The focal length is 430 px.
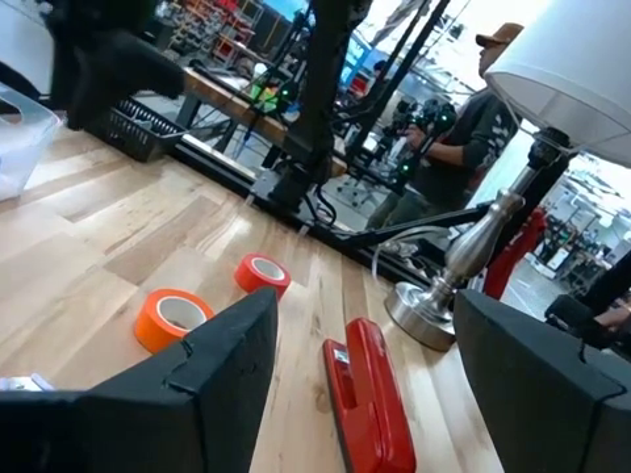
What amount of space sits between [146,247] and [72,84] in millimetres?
172

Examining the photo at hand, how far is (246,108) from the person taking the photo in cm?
162.6

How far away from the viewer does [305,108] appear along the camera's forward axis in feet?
2.225

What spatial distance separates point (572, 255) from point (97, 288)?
4.765m

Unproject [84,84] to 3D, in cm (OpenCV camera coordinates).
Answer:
(-19.6, -12.9, 36.7)

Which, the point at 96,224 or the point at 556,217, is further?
the point at 556,217

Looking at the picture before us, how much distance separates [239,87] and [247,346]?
180.8 centimetres

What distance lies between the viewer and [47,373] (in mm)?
278

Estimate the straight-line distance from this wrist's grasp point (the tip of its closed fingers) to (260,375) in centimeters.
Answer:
3.3

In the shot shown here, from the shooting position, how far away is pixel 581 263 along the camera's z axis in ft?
13.682

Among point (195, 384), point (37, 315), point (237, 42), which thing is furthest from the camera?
point (237, 42)

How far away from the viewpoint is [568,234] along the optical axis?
14.017 feet

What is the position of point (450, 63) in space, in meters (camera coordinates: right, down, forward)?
(1.205, -1.544, 3.761)

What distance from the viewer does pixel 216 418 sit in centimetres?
6.6

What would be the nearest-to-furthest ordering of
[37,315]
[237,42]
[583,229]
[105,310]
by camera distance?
[37,315] → [105,310] → [237,42] → [583,229]

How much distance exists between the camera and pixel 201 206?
63.4cm

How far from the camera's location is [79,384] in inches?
11.13

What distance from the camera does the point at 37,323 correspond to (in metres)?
0.306

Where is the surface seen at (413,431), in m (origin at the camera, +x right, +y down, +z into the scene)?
(0.102, 0.203, 0.435)

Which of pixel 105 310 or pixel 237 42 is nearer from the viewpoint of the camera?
pixel 105 310

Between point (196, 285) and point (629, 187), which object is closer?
point (196, 285)

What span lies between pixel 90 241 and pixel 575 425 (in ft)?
1.458

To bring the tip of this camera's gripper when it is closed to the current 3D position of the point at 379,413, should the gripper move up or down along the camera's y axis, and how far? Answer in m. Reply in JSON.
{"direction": "down", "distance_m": 0.126}

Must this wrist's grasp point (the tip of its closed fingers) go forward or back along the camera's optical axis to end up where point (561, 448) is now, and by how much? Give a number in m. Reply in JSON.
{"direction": "back", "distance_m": 0.045}

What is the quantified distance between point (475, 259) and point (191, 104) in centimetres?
139.6

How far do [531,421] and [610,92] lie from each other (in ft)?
1.580

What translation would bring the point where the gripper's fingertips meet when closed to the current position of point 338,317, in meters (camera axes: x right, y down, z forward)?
(0.017, 0.088, 0.458)
